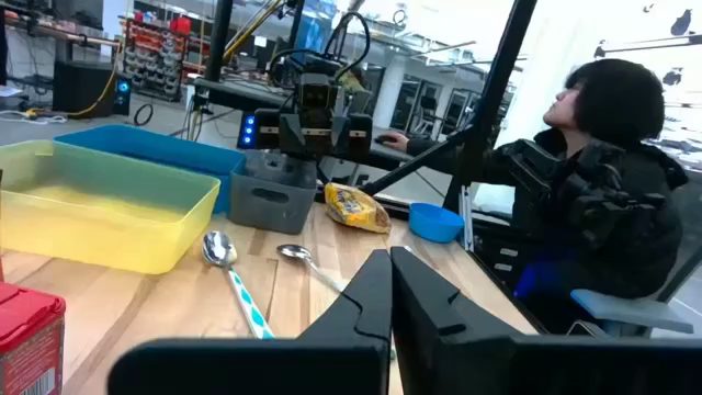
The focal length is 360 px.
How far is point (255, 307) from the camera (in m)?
0.360
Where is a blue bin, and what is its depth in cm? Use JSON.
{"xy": [123, 140], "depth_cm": 67.8}
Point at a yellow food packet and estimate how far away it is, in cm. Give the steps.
Location: (354, 210)
Opposite edges: (326, 200), (388, 215)
Apparent size = sqrt((388 - 326)^2 + (215 - 200)^2) = 64 px
True size ≈ 12.1 cm
Distance = focal length * true size / apparent size = 360 * 12.1 / 64 = 68.1 cm
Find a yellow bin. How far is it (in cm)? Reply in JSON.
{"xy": [69, 185], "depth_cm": 51.5}
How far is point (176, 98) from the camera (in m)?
4.054
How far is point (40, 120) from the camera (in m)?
3.390
